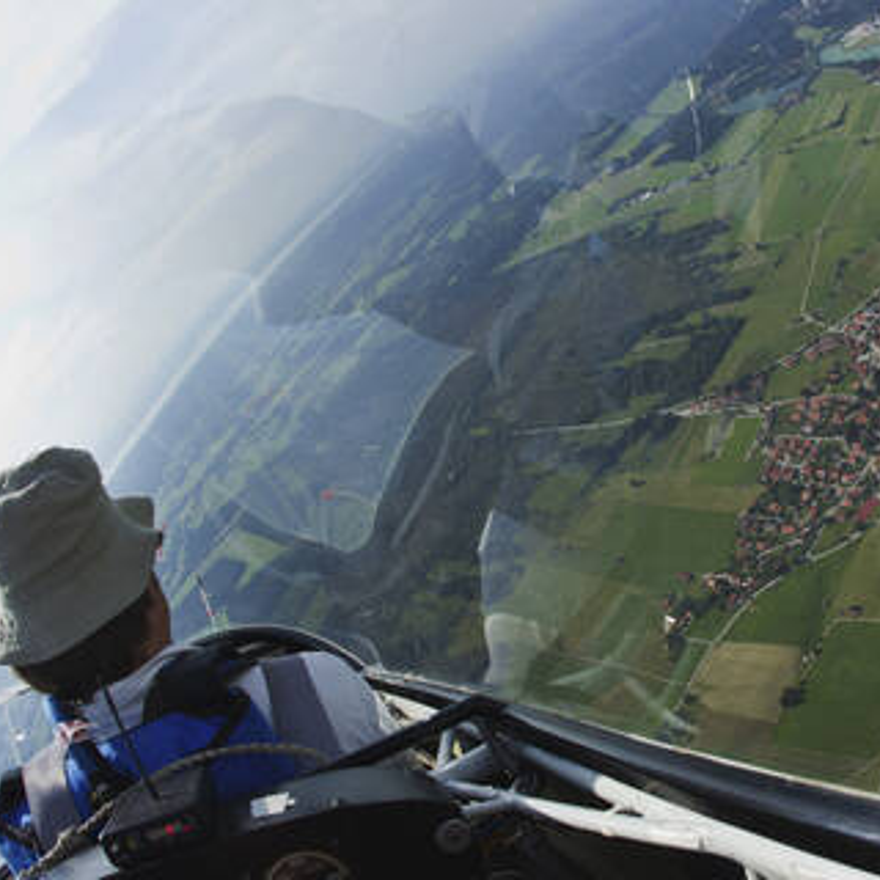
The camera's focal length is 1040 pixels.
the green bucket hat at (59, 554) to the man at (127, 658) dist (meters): 0.17
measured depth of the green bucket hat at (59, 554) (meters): 1.33
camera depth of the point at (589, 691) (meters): 1.70
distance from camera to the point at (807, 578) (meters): 1.49
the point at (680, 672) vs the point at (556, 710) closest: point at (680, 672)
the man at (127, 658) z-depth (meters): 1.40
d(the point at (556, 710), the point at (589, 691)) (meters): 0.12
